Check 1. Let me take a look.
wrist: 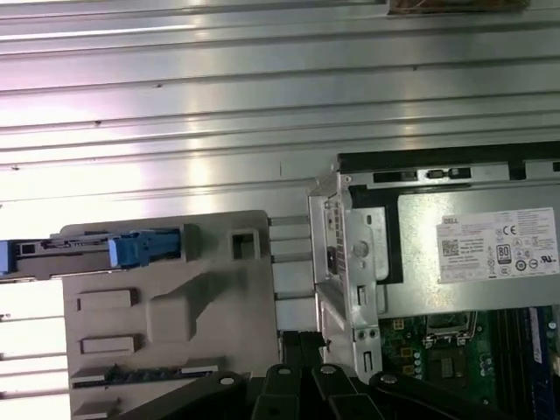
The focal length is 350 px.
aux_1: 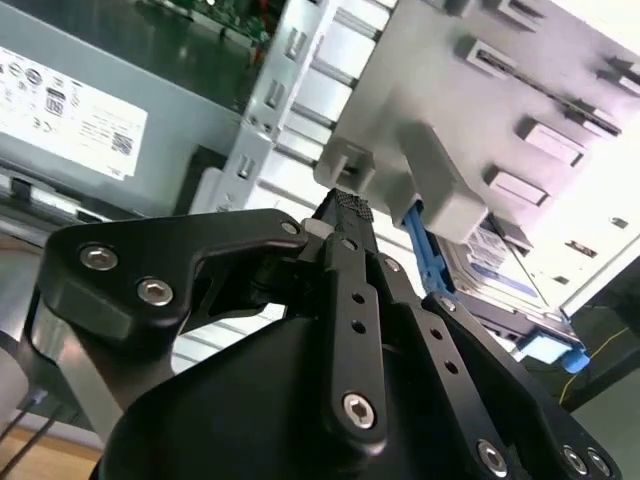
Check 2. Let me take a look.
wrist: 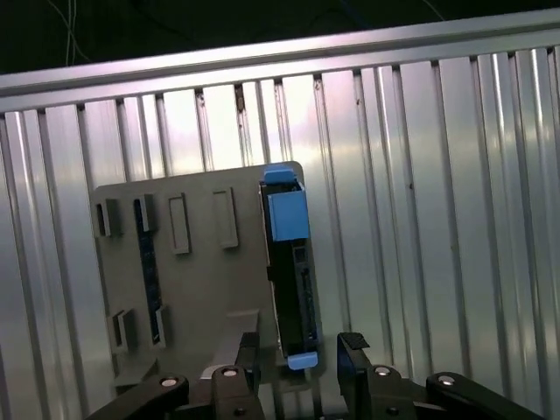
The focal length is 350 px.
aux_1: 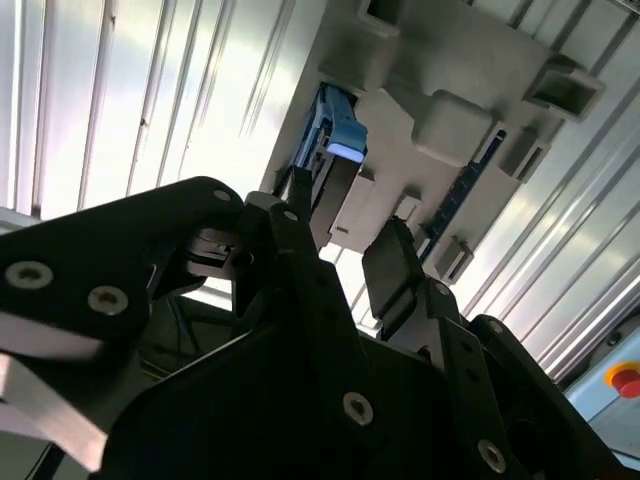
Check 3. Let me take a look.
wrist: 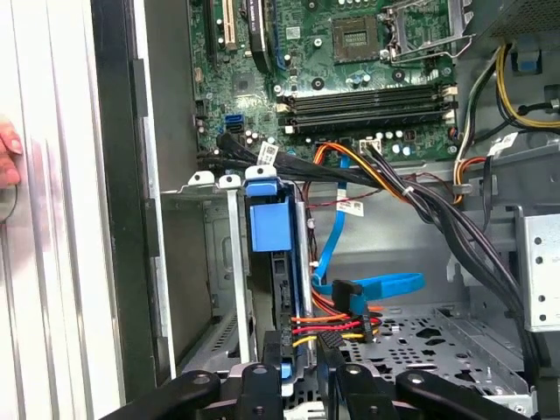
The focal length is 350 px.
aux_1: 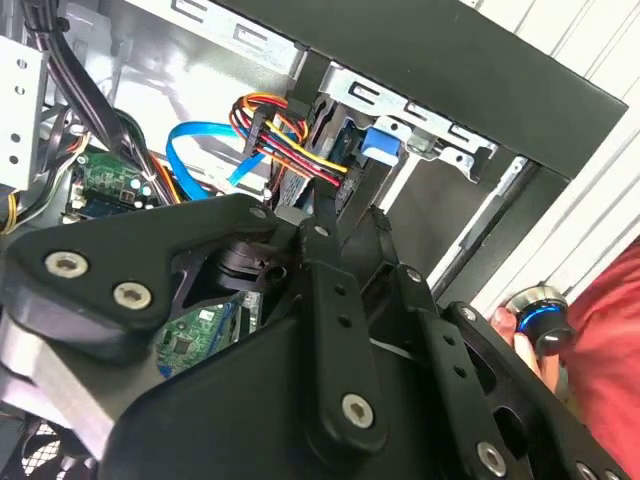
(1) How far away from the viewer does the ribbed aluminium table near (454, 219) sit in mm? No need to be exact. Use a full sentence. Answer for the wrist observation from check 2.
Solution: Relative to the camera, the ribbed aluminium table near (454, 219) sits at a depth of 357 mm.
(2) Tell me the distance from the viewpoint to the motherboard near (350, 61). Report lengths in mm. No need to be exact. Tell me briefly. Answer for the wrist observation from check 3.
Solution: The motherboard near (350, 61) is at a depth of 324 mm.
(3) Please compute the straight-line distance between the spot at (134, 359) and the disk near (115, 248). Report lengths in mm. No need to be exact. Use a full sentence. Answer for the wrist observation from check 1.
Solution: As the crow flies, the spot at (134, 359) to the disk near (115, 248) is 207 mm.
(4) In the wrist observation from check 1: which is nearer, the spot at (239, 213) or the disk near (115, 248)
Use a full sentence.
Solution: Looking at the spot at (239, 213) and the disk near (115, 248), what sits nearer the lens is the disk near (115, 248).
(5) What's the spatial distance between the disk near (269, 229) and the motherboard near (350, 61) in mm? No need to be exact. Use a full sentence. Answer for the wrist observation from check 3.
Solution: Taking depth into account, the disk near (269, 229) and the motherboard near (350, 61) are 212 mm apart.
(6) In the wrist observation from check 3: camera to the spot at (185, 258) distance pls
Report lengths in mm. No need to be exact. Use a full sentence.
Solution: From where the picture was taken, the spot at (185, 258) is about 283 mm away.
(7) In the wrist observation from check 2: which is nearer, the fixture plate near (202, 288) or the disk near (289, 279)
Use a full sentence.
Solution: Comparing the fixture plate near (202, 288) with the disk near (289, 279), the nearer to the camera is the disk.
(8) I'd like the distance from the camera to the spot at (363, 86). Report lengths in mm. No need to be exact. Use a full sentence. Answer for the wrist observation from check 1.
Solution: The estimated depth of the spot at (363, 86) from the camera is 384 mm.
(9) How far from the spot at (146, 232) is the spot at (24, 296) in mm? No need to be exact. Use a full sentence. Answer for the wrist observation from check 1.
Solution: In the real scene, the spot at (24, 296) and the spot at (146, 232) are separated by 217 mm, point to point.
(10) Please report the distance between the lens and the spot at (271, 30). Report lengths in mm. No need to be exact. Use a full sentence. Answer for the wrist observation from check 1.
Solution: The estimated depth of the spot at (271, 30) from the camera is 384 mm.
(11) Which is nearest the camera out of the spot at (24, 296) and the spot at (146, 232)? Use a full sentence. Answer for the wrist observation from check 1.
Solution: Of the spot at (24, 296) and the spot at (146, 232), the shallower in depth is the spot at (146, 232).
